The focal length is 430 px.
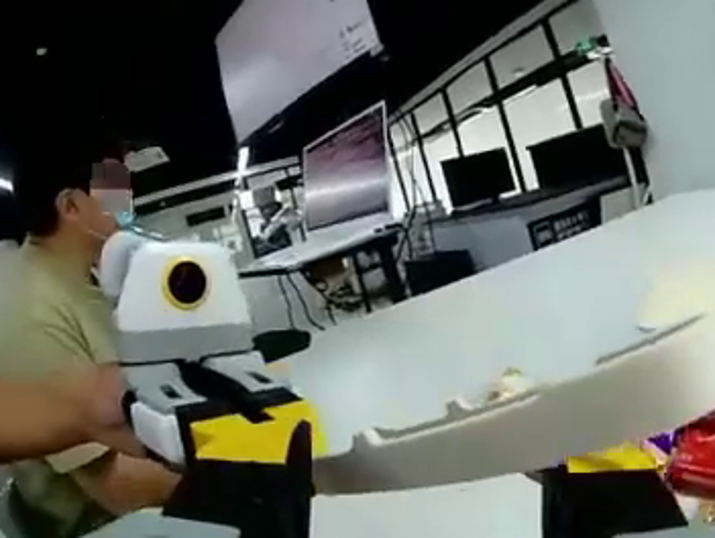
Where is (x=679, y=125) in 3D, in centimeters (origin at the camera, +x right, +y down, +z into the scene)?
(191.5, -84.7, 194.7)

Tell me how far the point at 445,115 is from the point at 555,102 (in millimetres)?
1666

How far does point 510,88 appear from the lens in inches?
155.89

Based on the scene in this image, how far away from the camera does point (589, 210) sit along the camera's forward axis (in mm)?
2259

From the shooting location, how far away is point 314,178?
1.04 m

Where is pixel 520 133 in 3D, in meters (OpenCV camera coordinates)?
(1.669, -1.400, 4.063)

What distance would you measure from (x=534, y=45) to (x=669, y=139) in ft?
6.63

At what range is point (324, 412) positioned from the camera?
375mm

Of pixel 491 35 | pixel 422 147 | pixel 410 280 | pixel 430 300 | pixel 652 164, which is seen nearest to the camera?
pixel 430 300

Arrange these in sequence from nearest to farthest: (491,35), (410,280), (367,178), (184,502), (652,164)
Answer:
(184,502), (367,178), (652,164), (410,280), (491,35)

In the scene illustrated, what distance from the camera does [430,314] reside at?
23.72 inches

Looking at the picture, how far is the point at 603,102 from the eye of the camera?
229.3 cm

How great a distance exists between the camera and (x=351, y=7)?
66.7 cm

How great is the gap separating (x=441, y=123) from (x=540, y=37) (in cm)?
182.2

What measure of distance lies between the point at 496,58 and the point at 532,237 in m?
2.81

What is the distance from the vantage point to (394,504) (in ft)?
0.72

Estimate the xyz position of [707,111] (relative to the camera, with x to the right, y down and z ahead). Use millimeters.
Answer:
(2023, -903, 1767)

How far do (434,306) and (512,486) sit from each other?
1.482 ft

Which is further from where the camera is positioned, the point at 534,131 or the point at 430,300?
the point at 534,131

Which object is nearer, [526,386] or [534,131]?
[526,386]

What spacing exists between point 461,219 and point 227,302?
2625mm

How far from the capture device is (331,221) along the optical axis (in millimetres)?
975

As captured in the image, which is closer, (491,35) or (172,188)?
(491,35)
